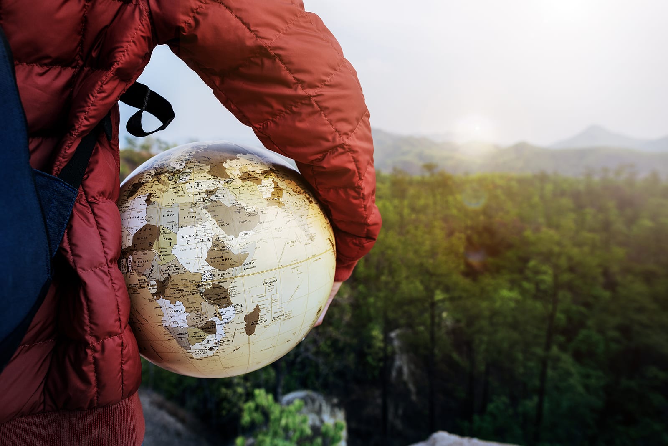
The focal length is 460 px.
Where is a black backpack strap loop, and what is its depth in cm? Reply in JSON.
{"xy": [146, 105], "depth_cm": 55.3}
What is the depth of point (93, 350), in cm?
47.1
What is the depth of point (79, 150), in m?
0.464
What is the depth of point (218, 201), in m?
0.560
